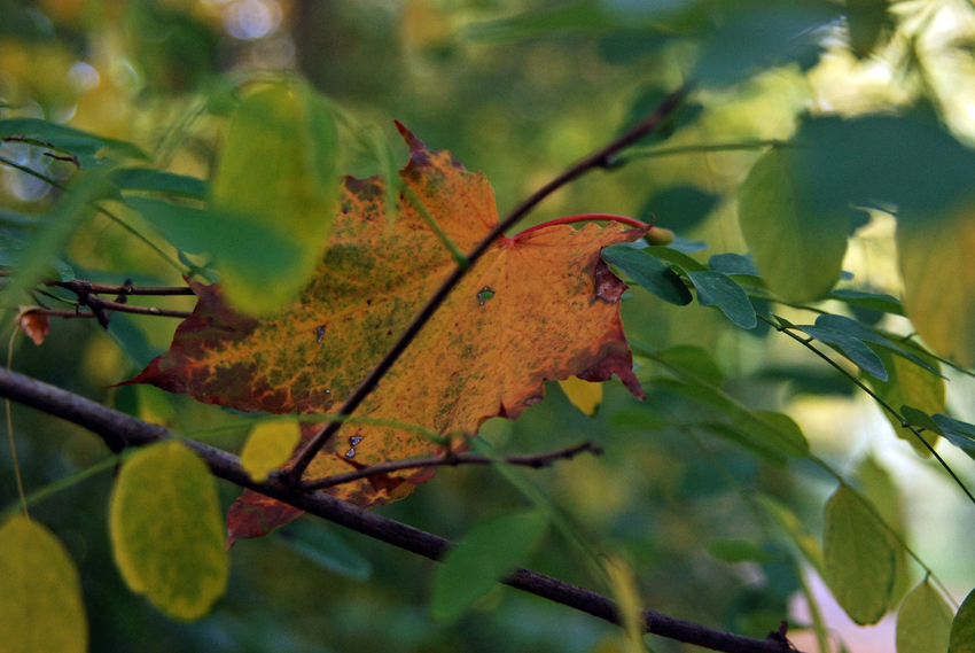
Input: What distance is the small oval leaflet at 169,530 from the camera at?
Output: It's about 162 mm away.
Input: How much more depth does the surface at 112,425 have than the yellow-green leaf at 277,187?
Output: The surface at 112,425 is farther by 74 mm.
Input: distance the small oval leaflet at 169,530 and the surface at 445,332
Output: 100 mm or so.
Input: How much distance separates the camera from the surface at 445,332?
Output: About 239 mm.
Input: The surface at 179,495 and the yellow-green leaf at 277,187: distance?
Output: My estimate is 66 mm.
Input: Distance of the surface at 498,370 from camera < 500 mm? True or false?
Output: True
